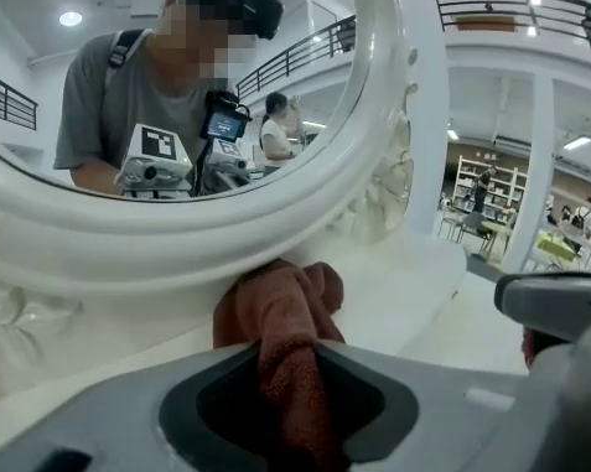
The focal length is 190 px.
Less than 0.22 m from the camera: is that where the spot at [283, 176] is? (Y/N)
Y

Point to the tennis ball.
not found

Find the cloth. Give the pixel, then the depth in metres.
[291, 403], 0.073 m

